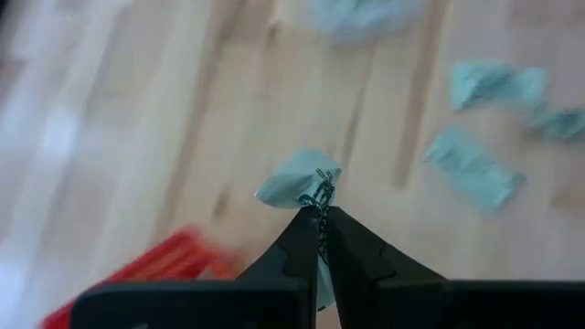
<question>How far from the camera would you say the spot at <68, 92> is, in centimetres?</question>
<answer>26.5 centimetres.</answer>
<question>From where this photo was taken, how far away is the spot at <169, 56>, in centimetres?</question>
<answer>25.5 centimetres.</answer>
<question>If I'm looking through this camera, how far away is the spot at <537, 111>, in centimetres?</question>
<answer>20.0 centimetres.</answer>
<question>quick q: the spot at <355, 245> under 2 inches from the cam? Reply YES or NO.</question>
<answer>NO.</answer>
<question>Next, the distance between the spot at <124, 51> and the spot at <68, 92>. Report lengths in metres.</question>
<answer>0.064 metres.</answer>
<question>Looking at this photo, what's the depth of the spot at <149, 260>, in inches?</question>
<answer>6.6 inches.</answer>
